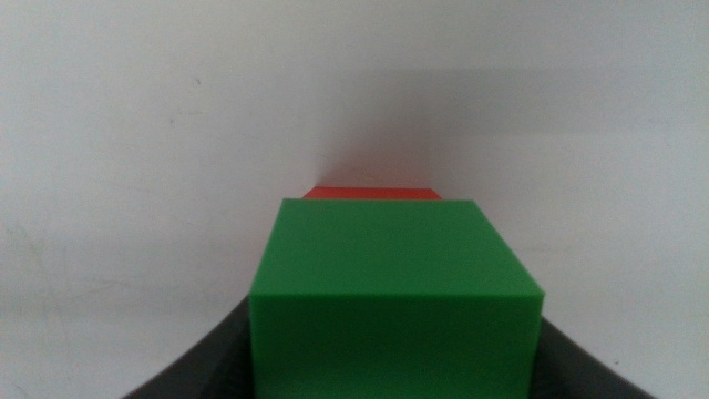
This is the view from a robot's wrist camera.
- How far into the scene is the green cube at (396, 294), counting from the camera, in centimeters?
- roughly 8.2 cm
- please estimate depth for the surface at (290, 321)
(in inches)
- roughly 3.3 in
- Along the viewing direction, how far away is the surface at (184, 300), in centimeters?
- roughly 20.8 cm
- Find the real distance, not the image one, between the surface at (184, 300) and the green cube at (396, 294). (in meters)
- roughly 0.149 m
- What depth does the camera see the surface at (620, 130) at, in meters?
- roughly 0.199 m
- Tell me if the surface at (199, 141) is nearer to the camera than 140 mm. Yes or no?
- no
